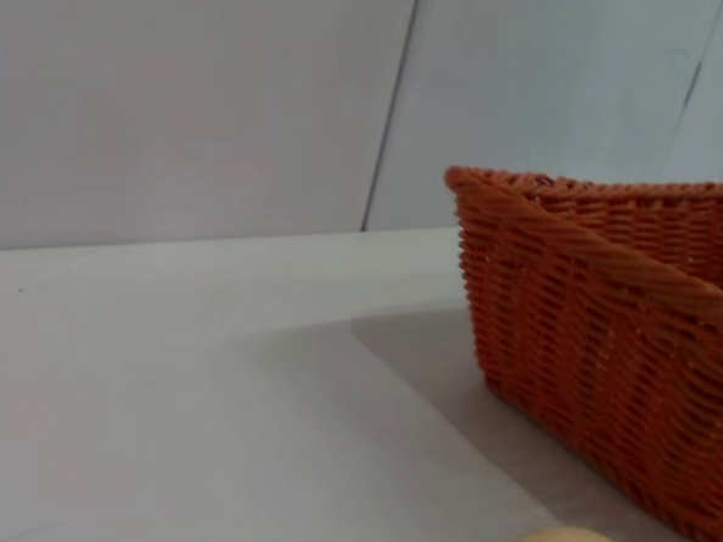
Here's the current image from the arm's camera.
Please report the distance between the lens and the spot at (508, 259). 377 millimetres
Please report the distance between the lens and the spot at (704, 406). 311 millimetres
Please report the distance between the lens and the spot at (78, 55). 449 millimetres
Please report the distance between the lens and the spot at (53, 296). 447 millimetres
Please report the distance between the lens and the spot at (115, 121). 483 millimetres
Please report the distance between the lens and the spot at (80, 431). 339 millimetres
